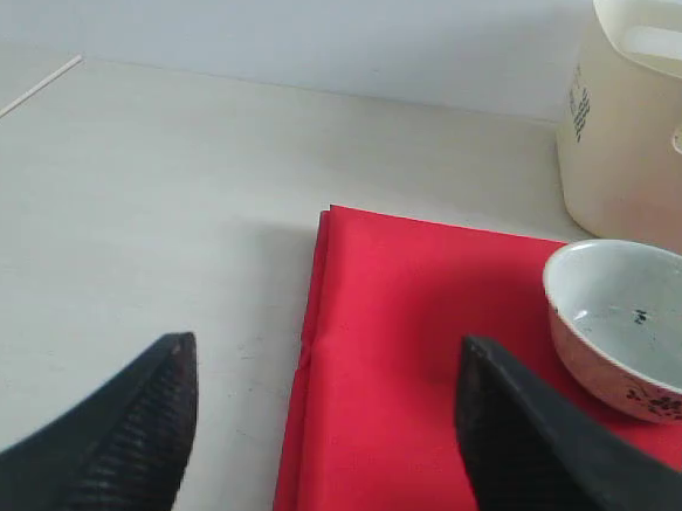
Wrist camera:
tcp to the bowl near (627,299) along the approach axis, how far About 22.4 cm.
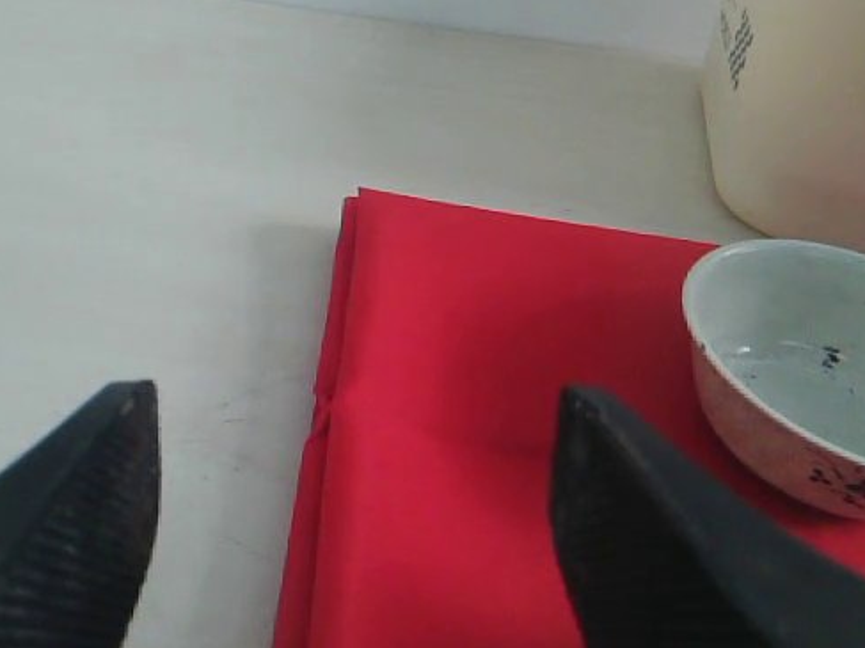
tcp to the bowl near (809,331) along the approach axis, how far About 22.5 cm.
